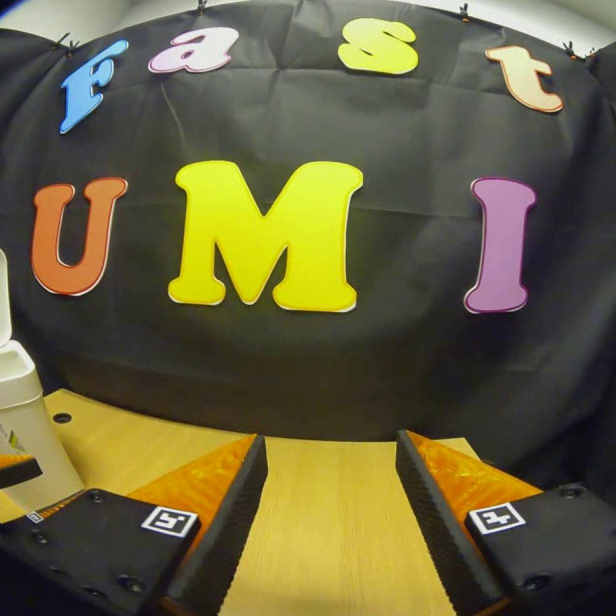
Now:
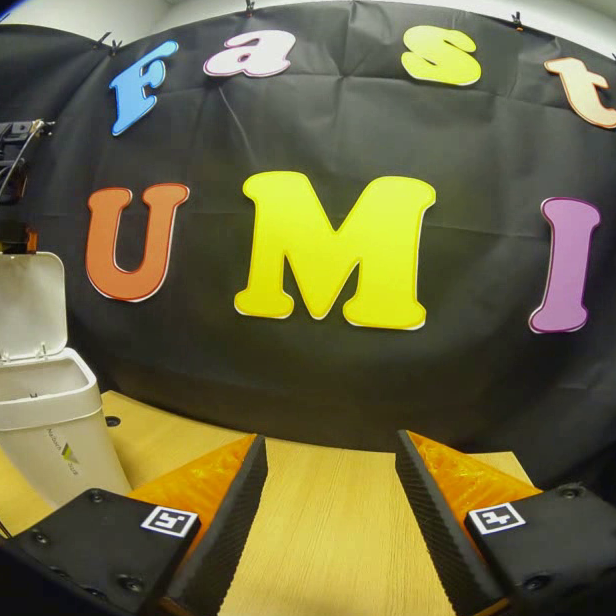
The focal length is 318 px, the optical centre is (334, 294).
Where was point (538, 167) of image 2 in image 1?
[471, 150]
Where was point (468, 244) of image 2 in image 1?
[398, 226]
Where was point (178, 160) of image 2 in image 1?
[119, 155]
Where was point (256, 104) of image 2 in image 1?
[194, 98]
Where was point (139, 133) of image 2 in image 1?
[84, 130]
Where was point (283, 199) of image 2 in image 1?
[214, 187]
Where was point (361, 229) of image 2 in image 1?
[289, 214]
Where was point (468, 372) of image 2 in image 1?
[405, 354]
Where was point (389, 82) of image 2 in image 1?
[325, 73]
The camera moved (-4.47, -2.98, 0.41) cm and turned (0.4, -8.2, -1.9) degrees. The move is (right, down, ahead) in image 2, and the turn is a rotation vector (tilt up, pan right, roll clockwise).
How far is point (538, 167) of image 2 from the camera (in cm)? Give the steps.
Same point in image 1: (471, 150)
Lens distortion: too large to triangulate
Estimated depth ≈ 50.5 cm
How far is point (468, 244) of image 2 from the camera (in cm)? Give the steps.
Same point in image 1: (398, 226)
Lens distortion: too large to triangulate
Estimated depth ≈ 53.2 cm
